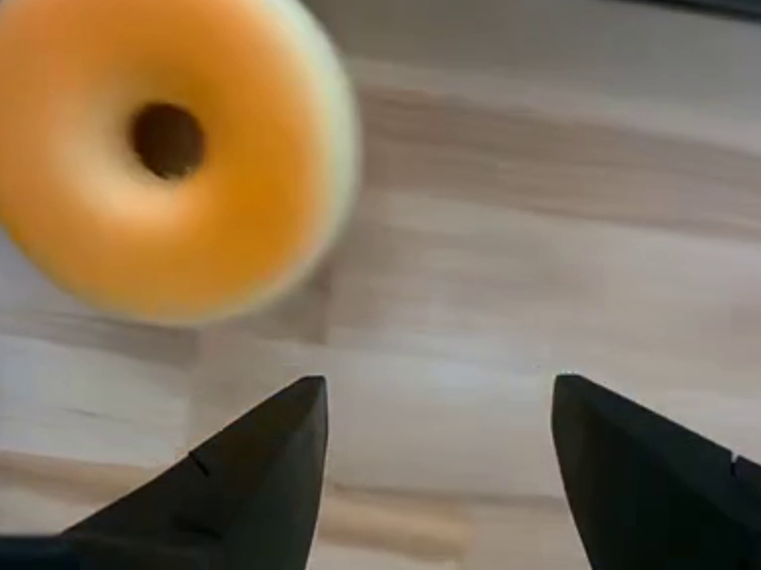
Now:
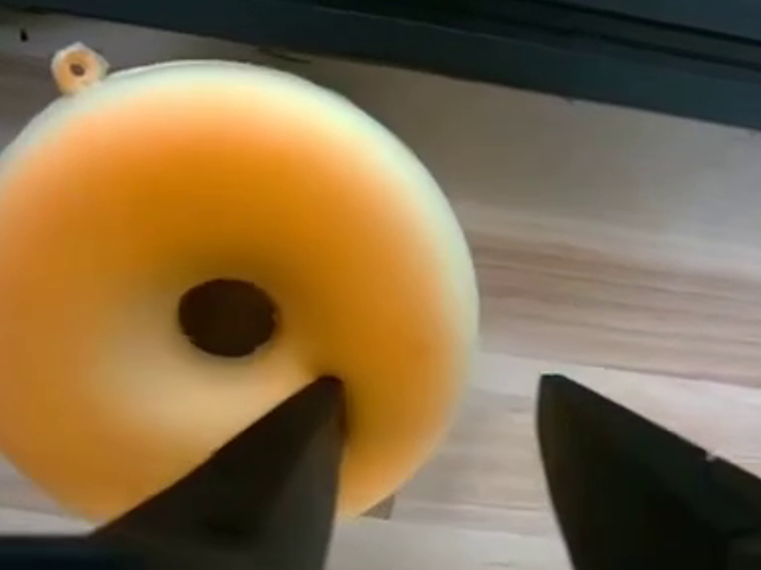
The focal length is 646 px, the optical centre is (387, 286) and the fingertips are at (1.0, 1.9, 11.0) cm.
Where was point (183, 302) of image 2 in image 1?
[137, 119]
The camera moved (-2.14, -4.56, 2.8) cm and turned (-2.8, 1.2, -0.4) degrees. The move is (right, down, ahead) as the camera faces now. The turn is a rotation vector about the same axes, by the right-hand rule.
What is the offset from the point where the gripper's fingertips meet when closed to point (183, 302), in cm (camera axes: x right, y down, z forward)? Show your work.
Same point in image 1: (137, 119)
Lens distortion: small
Without the rotation = (137, 119) rotated by (2.8, -1.2, 0.4) degrees = (119, 81)
Parallax in y = 81 - 302 = -221 px
Pixels from centre = 81 - 286 = -205 px
Depth = (focal length * move down - pixels from centre * move ahead) / parallax = (646 * (-4.56) - (-205) * 2.8) / (-221) = (-2945.76 - (-574)) / (-221) = -2371.76 / (-221) = 10.7 cm
Right of the camera = (x - centre x) * depth / focal length = (183 - 387) * 10.7 / 646 = -3.4 cm
Down from the camera = (y - centre y) * depth / focal length = (302 - 286) * 10.7 / 646 = 0.3 cm
From the fingertips = (right, down, depth) - fingertips = (-3.4, 0.3, 10.7) - (1.0, 1.9, 11.0) = (-4.4, -1.6, -0.3) cm
Would closing now pinch that exact spot? maybe
